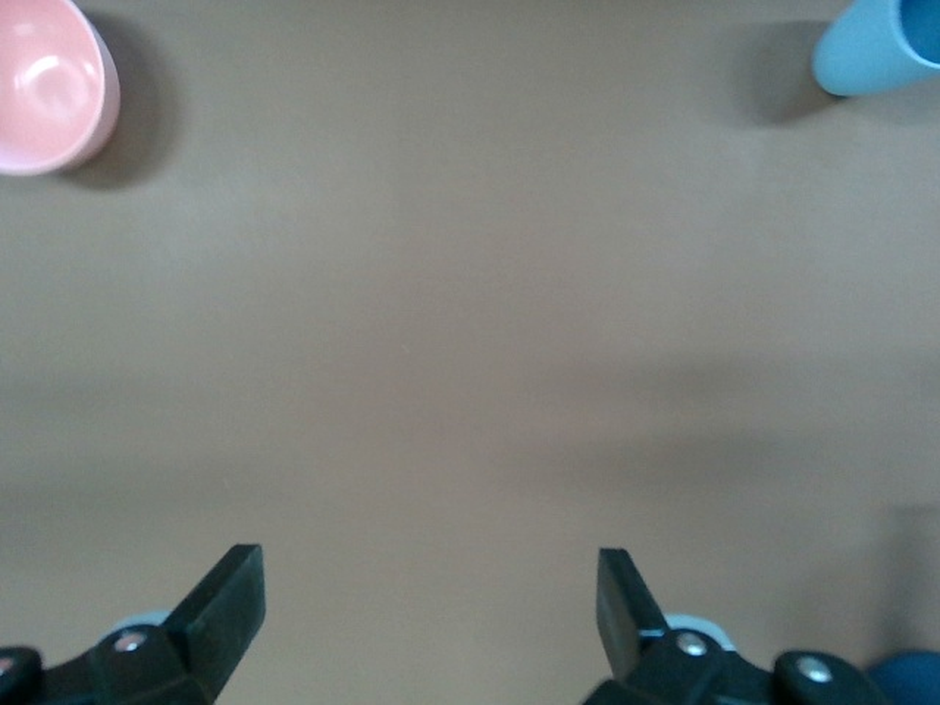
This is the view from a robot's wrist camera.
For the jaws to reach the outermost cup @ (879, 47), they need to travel 11.2 inches right, 9.4 inches up and 9.5 inches forward.
